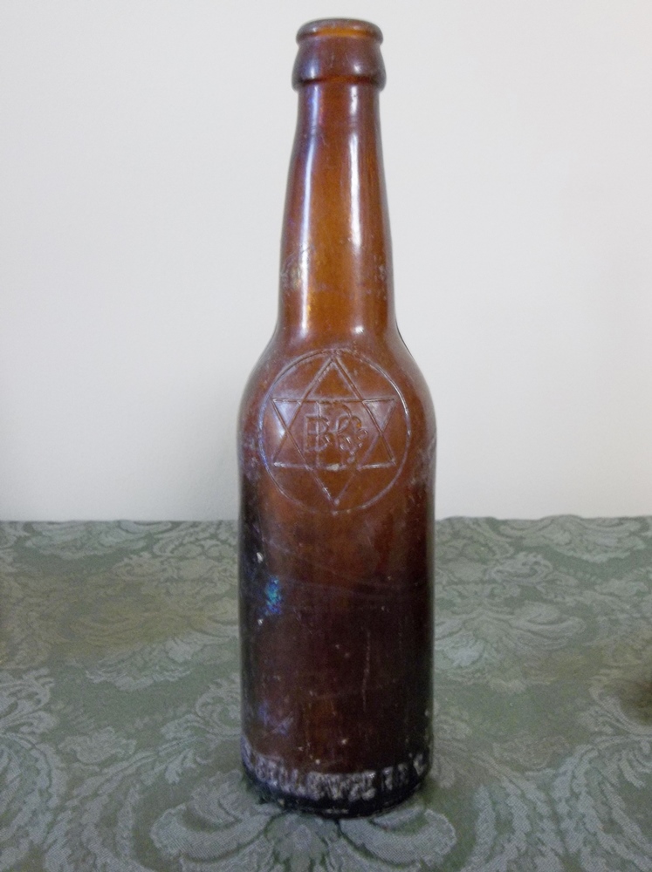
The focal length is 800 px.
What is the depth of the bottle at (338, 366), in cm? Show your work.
Edge pixels: (338, 19), (333, 813)
Real size ≈ 25.7 cm
Size in pixels = √((338 - 333)² + (813 - 19)²) = 794 px
Distance = focal length × real size / size in pixels = 800 × 25.7 / 794 = 25.9 cm
